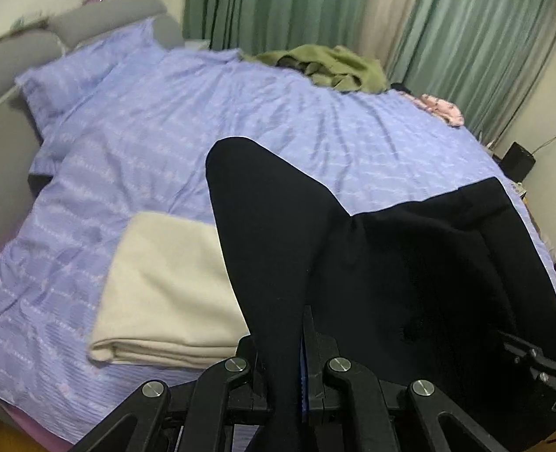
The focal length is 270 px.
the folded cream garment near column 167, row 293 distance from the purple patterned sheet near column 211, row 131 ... 0.45 m
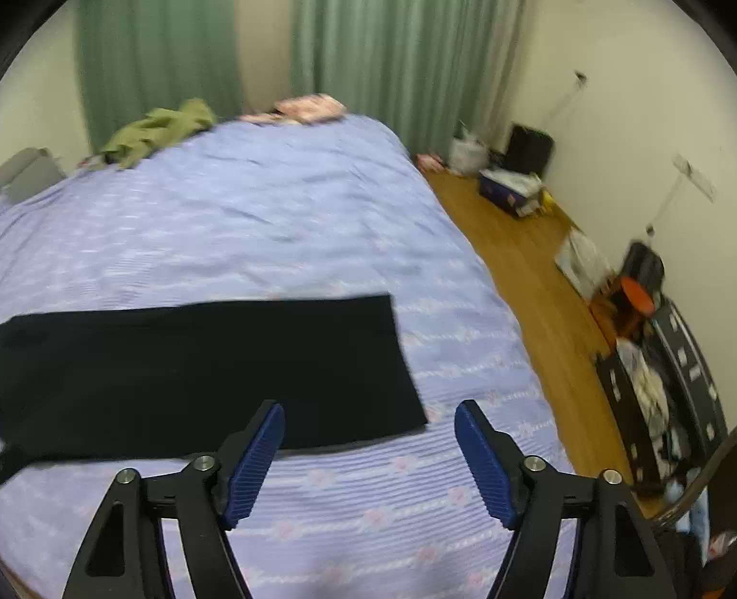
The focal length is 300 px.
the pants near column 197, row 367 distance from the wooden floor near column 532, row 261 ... 1.56 m
